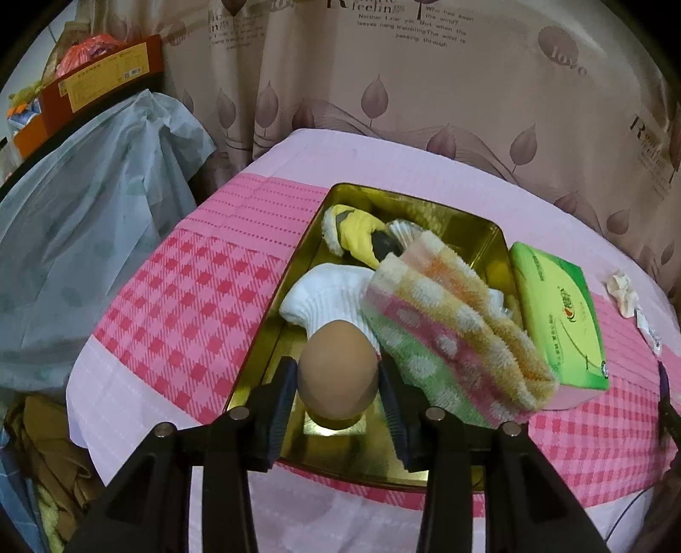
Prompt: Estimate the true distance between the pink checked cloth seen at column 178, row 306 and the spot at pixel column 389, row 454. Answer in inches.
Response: roughly 8.2 inches

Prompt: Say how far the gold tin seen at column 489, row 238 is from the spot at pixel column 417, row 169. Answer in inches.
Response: roughly 7.7 inches

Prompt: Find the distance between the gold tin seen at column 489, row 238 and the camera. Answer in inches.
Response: roughly 9.0 inches

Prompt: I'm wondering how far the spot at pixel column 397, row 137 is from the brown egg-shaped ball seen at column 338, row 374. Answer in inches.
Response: roughly 18.9 inches

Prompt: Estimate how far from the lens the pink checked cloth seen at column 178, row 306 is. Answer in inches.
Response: roughly 8.1 inches

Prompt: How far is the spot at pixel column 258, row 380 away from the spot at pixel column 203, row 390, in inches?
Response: roughly 2.1 inches

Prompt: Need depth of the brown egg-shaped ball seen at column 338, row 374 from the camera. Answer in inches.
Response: roughly 3.9 inches

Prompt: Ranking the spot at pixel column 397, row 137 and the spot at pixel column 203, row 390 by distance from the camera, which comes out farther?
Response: the spot at pixel column 397, row 137

